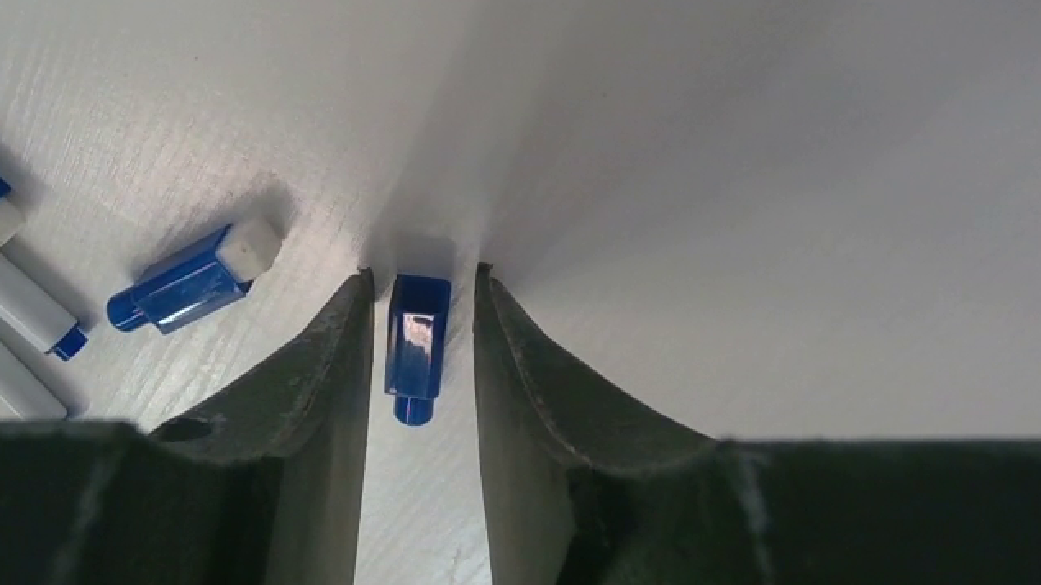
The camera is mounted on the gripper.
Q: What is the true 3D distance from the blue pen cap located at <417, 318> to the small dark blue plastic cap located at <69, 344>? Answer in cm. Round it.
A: About 8 cm.
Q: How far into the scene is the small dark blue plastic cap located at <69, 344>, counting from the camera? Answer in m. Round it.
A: I'd estimate 0.16 m.
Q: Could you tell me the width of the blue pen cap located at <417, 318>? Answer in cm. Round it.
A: 1 cm or so.
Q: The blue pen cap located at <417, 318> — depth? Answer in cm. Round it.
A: Approximately 15 cm.
